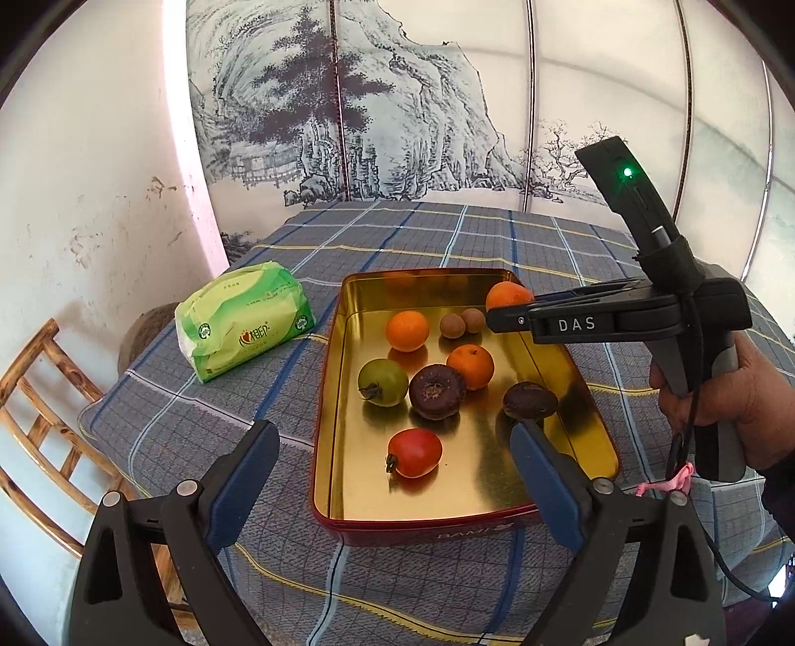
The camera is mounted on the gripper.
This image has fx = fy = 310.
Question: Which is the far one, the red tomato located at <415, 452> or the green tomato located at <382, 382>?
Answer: Looks like the green tomato.

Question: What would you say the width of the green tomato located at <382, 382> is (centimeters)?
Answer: About 3.7 centimeters across.

